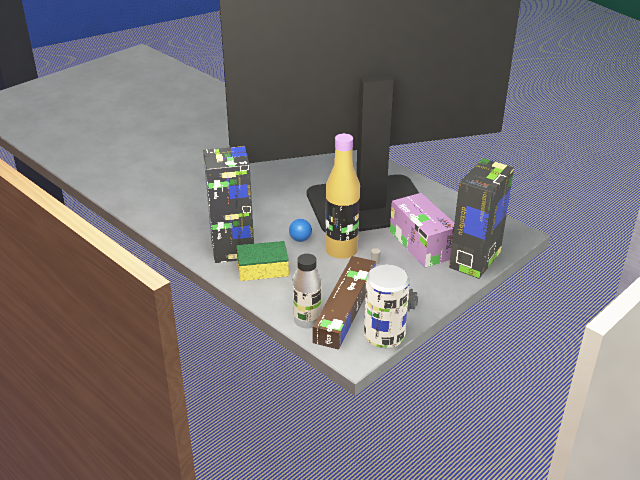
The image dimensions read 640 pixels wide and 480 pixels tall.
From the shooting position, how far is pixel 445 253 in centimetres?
147.9

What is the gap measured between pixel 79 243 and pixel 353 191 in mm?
603

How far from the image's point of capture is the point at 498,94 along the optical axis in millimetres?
1562

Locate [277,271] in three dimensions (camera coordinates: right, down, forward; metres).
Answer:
(-0.074, 0.055, 1.442)

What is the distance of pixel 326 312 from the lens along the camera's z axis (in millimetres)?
1321

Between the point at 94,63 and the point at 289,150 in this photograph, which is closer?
the point at 289,150

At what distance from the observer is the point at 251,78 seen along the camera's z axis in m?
1.419

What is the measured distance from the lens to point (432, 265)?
1.480 metres

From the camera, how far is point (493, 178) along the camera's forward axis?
137.9 cm

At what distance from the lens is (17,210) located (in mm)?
1019

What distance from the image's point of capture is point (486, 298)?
9.224ft

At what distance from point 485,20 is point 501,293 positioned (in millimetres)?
1518

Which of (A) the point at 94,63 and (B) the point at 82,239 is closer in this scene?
(B) the point at 82,239

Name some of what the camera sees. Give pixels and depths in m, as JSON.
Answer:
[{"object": "monitor", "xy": [363, 81], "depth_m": 1.452}]

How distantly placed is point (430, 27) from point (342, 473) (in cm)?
126.7

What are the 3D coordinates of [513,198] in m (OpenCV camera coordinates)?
(0.777, -0.167, 3.320)

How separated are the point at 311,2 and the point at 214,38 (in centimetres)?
342.1

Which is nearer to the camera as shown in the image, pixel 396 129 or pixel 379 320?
pixel 379 320
